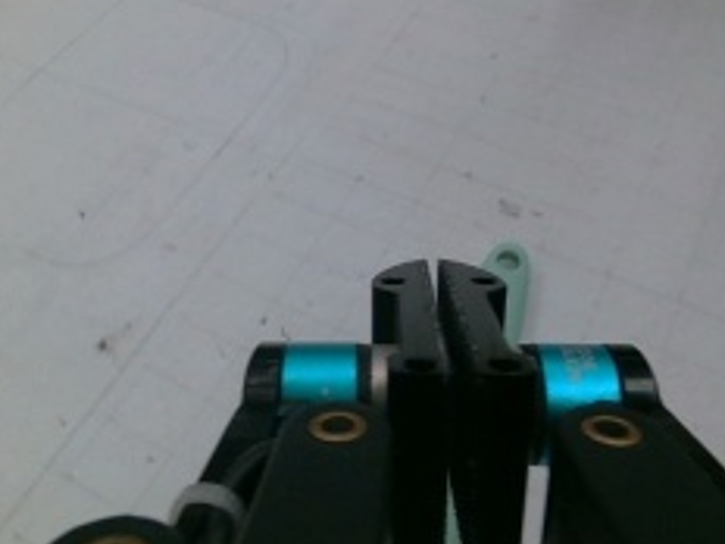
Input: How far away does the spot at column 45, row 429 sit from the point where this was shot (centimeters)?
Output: About 20.5 cm from the camera.
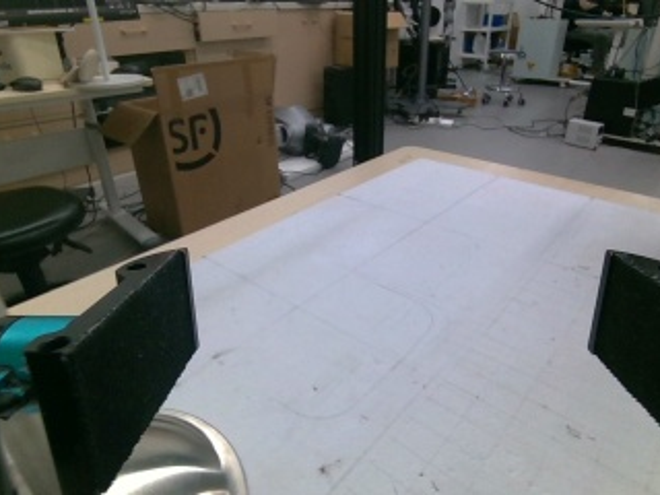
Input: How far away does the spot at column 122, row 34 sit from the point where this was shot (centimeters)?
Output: About 234.6 cm from the camera.
